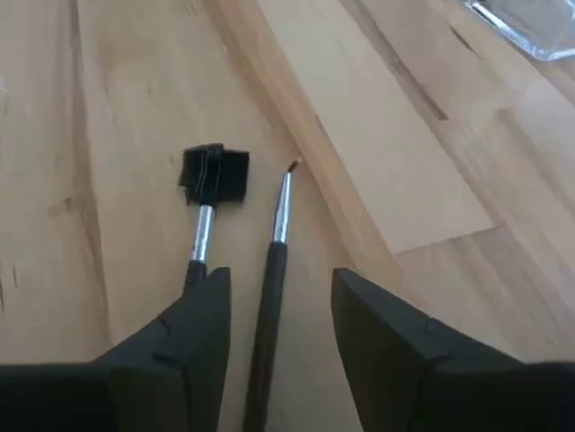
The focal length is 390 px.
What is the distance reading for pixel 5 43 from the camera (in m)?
0.170

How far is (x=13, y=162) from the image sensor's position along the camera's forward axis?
0.136 meters

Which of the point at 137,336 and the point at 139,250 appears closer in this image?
the point at 137,336

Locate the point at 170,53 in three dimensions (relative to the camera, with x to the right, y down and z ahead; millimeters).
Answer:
(-55, -76, 177)

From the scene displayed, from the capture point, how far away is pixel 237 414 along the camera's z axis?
0.102m

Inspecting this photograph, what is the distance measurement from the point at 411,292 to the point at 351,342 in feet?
0.140

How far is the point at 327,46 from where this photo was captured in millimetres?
190

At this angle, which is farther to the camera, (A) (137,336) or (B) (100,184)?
(B) (100,184)

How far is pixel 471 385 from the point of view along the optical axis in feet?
0.178

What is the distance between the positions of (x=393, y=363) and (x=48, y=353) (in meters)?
0.093

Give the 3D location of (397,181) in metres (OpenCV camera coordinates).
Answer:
(0.040, -0.013, 0.150)

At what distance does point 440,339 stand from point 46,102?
0.168 meters

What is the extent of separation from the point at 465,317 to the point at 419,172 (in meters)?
0.056

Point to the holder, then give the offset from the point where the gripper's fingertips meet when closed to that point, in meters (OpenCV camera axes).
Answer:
[545,24], offset (0.133, -0.118, 0.104)

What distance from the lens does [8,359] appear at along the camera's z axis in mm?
101

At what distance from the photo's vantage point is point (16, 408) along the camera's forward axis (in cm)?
3.3

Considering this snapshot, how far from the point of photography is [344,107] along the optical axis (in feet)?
0.552

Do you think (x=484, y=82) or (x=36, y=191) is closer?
(x=36, y=191)
